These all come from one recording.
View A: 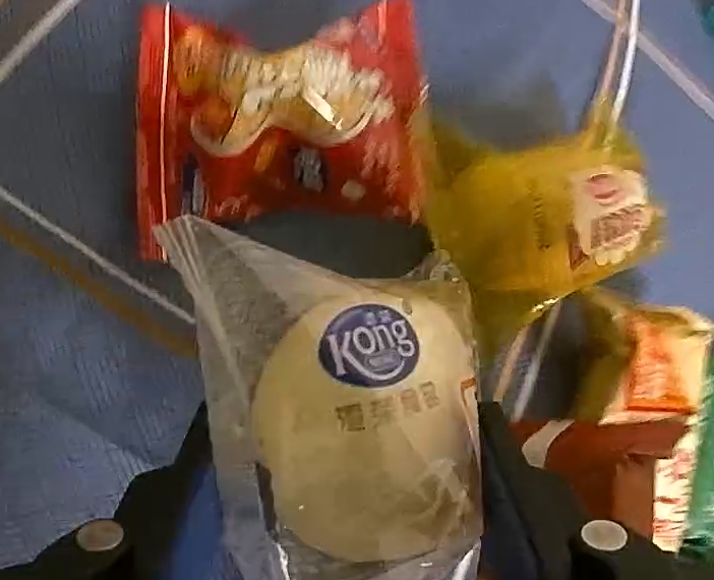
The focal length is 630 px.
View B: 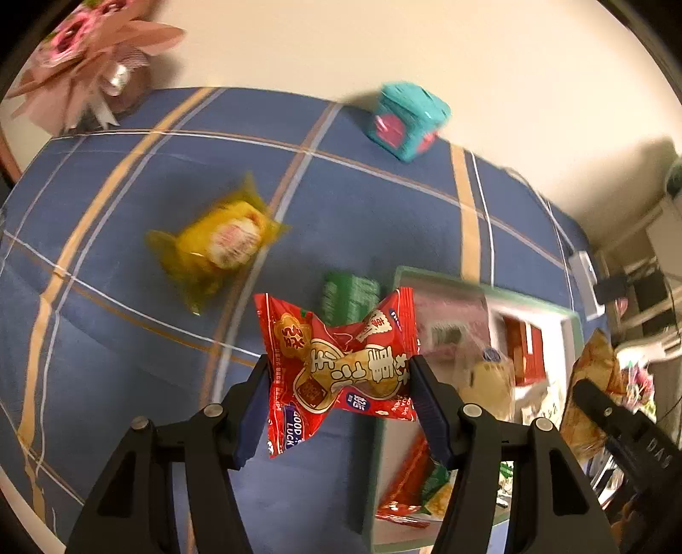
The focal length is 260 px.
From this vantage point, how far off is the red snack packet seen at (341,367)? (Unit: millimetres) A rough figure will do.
approximately 95 millimetres

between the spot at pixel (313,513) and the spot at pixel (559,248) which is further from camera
the spot at pixel (559,248)

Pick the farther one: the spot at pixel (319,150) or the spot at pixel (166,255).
the spot at pixel (319,150)

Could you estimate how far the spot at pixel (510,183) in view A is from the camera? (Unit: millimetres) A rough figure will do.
approximately 172 millimetres

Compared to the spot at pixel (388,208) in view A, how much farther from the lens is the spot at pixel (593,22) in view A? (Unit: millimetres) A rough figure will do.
approximately 96 millimetres

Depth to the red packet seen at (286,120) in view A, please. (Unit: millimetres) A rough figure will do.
approximately 156 millimetres

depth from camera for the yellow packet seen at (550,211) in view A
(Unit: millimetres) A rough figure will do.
approximately 169 millimetres

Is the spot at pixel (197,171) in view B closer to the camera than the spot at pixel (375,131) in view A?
no

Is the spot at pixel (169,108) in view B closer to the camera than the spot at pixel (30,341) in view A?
no

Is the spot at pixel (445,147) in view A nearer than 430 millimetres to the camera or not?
yes

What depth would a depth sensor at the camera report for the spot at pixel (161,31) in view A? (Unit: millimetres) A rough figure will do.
approximately 165 millimetres

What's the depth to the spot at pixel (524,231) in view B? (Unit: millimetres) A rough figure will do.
approximately 318 millimetres

